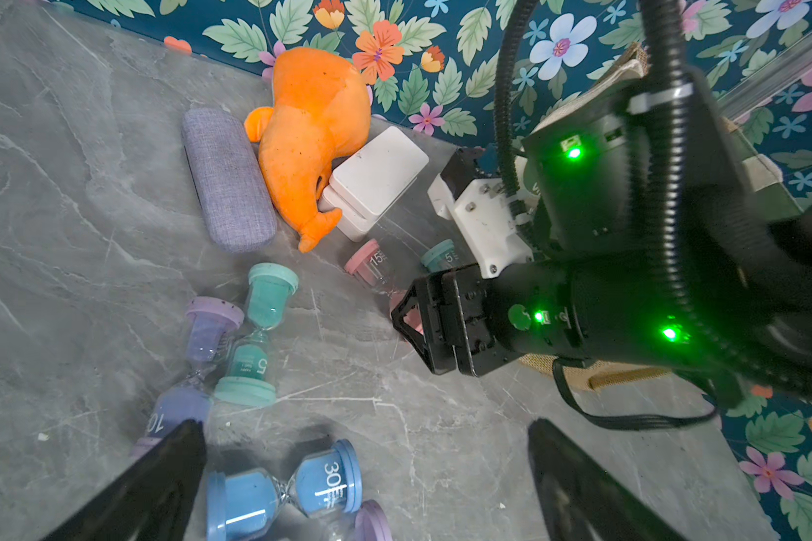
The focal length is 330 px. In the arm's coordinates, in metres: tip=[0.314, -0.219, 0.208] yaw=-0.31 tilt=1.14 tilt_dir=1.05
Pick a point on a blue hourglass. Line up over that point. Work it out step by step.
Blue hourglass: pixel (283, 488)
Spot straight below the gripper: (263, 473)
Gap right in the image ≈ 0.016 m
Gap up in the image ≈ -0.007 m
Image right, in the arm's axes = (cos(yaw), sin(yaw)) = (cos(-0.31), sin(-0.31)) = (0.952, -0.305)
Image up, in the arm's axes = (-sin(yaw), cos(yaw)) = (0.305, 0.952)
Move = gap right × image right + gap up × image up = 0.016 × (0.952, -0.305) + (-0.007) × (0.305, 0.952) = (0.013, -0.012) m
New position = tip + move = (0.314, -0.219) + (0.013, -0.012) = (0.327, -0.231) m
Distance to move = √(0.013² + (-0.012)²) = 0.018 m
Already lined up (within 0.02 m)? 0.018 < 0.02, so yes
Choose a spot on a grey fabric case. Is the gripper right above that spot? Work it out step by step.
Grey fabric case: pixel (227, 181)
Spot straight below the gripper: (263, 473)
Gap right in the image ≈ -0.075 m
Gap up in the image ≈ 0.207 m
Image right, in the arm's axes = (cos(yaw), sin(yaw)) = (cos(-0.31), sin(-0.31)) = (0.952, -0.305)
Image up, in the arm's axes = (-sin(yaw), cos(yaw)) = (0.305, 0.952)
Move = gap right × image right + gap up × image up = -0.075 × (0.952, -0.305) + 0.207 × (0.305, 0.952) = (-0.008, 0.220) m
New position = tip + move = (0.314, -0.219) + (-0.008, 0.220) = (0.306, 0.001) m
Distance to move = √((-0.008)² + 0.220²) = 0.220 m
Lined up (within 0.02 m)? 0.220 ≥ 0.02, so no
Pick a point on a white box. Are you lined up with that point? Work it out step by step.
White box: pixel (375, 177)
Spot straight below the gripper: (263, 473)
Gap right in the image ≈ 0.066 m
Gap up in the image ≈ 0.257 m
Image right, in the arm's axes = (cos(yaw), sin(yaw)) = (cos(-0.31), sin(-0.31)) = (0.952, -0.305)
Image up, in the arm's axes = (-sin(yaw), cos(yaw)) = (0.305, 0.952)
Move = gap right × image right + gap up × image up = 0.066 × (0.952, -0.305) + 0.257 × (0.305, 0.952) = (0.141, 0.225) m
New position = tip + move = (0.314, -0.219) + (0.141, 0.225) = (0.455, 0.006) m
Distance to move = √(0.141² + 0.225²) = 0.266 m
Lined up (within 0.02 m)? 0.266 ≥ 0.02, so no
